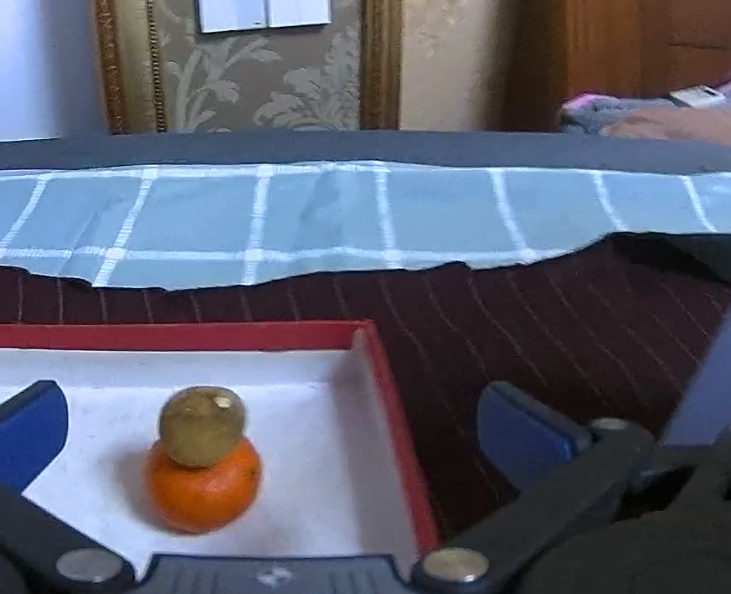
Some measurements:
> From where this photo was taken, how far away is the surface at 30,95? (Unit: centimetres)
Approximately 75.6 centimeters.
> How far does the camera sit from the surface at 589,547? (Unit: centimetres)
Approximately 6.2 centimeters.
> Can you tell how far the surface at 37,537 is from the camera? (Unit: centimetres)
Approximately 6.0 centimeters.
